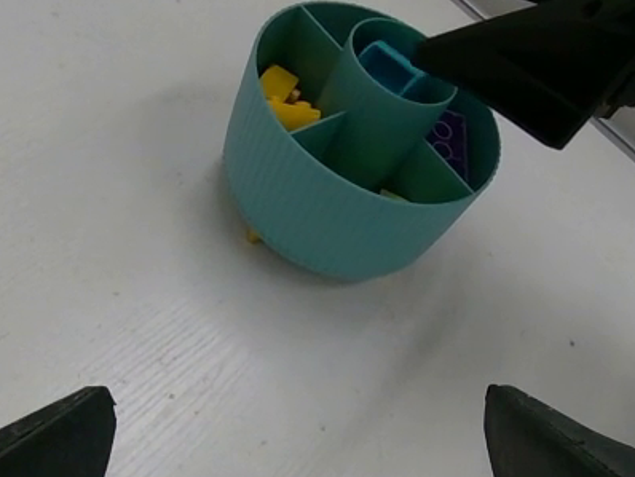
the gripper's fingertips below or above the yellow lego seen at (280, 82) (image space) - below
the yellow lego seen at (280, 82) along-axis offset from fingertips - 25.9 centimeters
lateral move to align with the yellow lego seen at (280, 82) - left 1.6 centimeters
